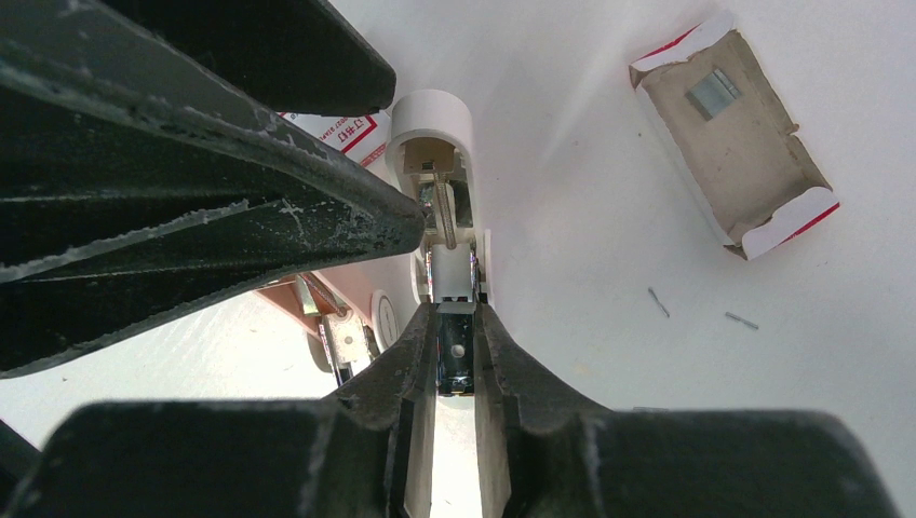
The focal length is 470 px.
Input: check: width of the small box at (726, 128) < 0.02m?
Output: No.
Input: How long do you think the small box at (726, 128) is? In m, please. Just the number.
Output: 0.080
